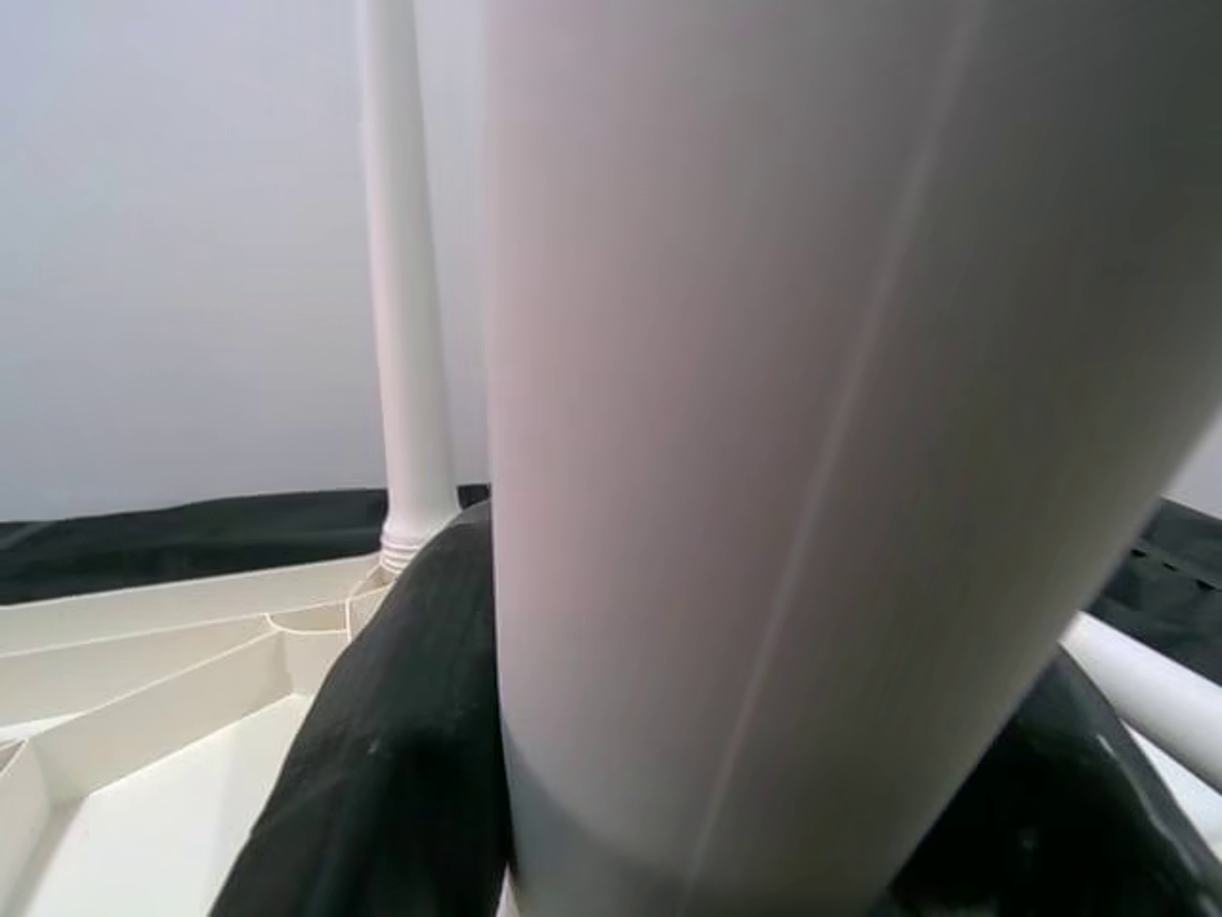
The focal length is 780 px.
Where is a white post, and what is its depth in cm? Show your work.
Position in the image: (413, 419)
Opposite edges: (373, 286), (434, 284)
Size in the image = sqrt((434 - 373)^2 + (286 - 284)^2) = 61 px
True size: about 3.1 cm
Distance from the camera = focal length * true size / size in the image = 780 * 3.1 / 61 = 39.6 cm
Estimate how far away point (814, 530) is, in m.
0.05
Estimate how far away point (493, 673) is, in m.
0.06
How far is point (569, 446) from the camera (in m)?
0.06
